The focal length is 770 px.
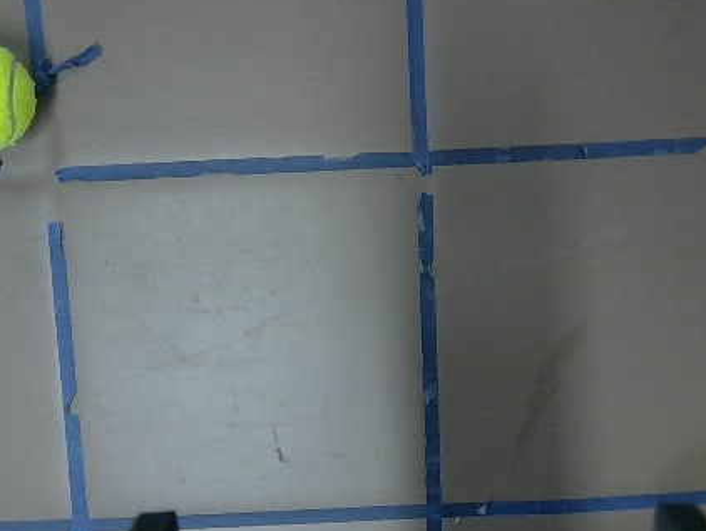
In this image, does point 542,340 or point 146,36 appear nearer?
point 146,36

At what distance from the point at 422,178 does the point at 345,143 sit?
5.5 centimetres

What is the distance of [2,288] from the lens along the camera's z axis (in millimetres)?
510

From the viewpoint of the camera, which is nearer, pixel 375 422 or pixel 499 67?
pixel 499 67

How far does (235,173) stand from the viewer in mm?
499

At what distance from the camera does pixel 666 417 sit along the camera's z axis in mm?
525

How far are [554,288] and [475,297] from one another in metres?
0.05

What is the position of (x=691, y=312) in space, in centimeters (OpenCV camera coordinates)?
(22.5, 3.1, 51.4)

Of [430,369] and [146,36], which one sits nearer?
[146,36]

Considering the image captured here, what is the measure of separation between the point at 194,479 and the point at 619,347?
0.30 metres

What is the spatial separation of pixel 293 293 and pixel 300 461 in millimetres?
116

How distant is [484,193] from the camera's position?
501mm

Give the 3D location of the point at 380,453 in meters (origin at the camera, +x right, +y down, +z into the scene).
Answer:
(0.019, 0.127, 0.528)

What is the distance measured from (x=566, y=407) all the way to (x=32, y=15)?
1.410ft

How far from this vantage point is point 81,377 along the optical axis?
520 millimetres

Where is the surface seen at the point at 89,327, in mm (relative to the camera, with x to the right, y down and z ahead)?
(-175, 41, 514)

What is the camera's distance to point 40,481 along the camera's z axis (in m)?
0.53

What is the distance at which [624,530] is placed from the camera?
0.54 meters

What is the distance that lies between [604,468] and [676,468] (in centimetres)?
4.9

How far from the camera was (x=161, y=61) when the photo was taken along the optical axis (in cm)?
48.7

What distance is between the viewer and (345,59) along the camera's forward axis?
48.7 centimetres
